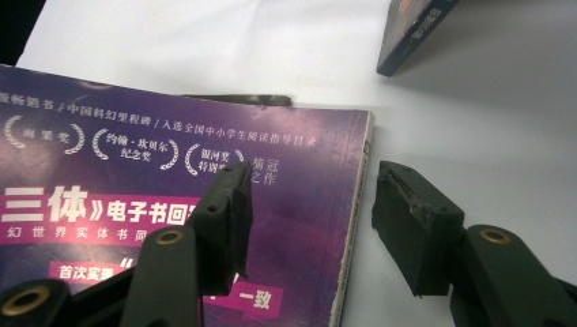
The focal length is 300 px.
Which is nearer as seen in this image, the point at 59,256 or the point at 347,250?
the point at 347,250

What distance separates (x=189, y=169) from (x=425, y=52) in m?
0.104

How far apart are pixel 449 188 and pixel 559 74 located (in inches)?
1.92

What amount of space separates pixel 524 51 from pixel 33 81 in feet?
0.667

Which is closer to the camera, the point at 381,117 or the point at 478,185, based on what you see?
the point at 478,185

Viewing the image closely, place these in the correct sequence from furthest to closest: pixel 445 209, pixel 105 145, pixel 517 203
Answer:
pixel 105 145
pixel 517 203
pixel 445 209

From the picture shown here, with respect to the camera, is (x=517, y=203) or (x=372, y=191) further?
(x=372, y=191)

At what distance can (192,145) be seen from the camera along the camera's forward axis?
12.8cm

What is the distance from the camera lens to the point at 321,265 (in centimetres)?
10.0

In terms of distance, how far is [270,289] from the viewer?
10.4cm

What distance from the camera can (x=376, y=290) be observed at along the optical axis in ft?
0.324

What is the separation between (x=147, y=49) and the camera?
0.212 m

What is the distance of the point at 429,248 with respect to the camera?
0.067 meters

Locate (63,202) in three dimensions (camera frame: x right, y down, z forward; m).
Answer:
(-0.104, 0.018, 0.135)

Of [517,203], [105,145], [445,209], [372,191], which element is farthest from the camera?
[105,145]

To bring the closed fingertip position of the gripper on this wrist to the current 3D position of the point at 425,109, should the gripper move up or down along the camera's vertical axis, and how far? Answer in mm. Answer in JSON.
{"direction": "up", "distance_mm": 27}

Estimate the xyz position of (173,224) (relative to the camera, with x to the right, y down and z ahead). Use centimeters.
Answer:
(-4.4, 2.3, 11.4)

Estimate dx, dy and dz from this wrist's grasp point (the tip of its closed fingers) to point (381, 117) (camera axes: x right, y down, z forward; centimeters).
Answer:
(2.8, -2.5, 0.4)

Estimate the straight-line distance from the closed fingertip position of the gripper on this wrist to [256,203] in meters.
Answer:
0.023

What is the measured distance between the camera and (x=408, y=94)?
11.4 cm

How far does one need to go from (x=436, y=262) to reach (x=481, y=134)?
54mm

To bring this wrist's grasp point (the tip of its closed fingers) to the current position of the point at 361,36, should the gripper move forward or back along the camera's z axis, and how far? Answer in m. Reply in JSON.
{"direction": "forward", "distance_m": 0.019}

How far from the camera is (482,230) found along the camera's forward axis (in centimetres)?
6.5

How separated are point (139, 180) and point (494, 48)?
0.151 meters

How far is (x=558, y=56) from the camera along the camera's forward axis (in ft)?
0.310

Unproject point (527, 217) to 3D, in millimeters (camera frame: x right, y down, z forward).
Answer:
(70, 16, 86)

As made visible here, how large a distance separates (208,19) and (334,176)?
144 millimetres
